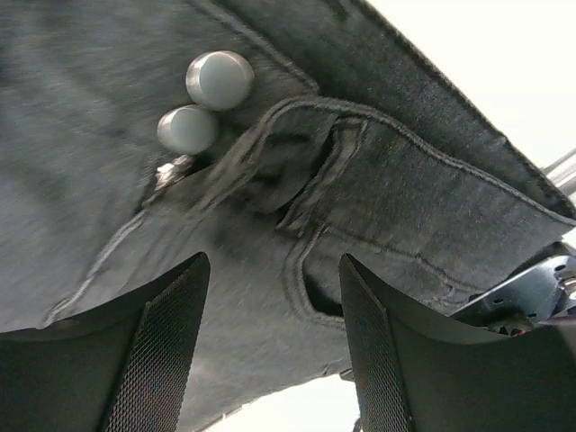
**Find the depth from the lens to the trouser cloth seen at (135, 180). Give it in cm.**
Approximately 13.6 cm.

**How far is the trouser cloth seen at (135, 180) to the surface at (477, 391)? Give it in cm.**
Approximately 12.9 cm.

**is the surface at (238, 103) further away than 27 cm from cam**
No.

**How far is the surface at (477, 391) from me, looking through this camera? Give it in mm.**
Approximately 48 mm.

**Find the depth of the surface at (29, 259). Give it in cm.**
Approximately 14.9 cm.

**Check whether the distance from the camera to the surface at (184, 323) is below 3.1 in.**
No.

